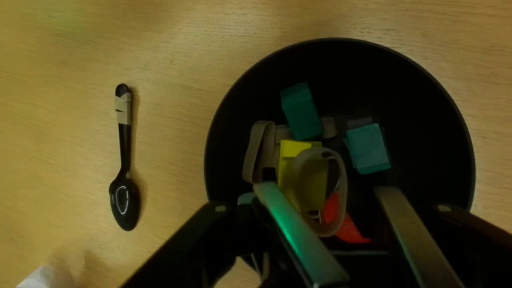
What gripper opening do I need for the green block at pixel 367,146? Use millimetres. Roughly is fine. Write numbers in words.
twenty-four millimetres

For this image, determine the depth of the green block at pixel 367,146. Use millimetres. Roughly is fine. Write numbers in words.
two hundred thirteen millimetres

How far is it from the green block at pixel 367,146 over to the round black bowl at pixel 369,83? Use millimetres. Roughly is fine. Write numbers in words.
forty-nine millimetres

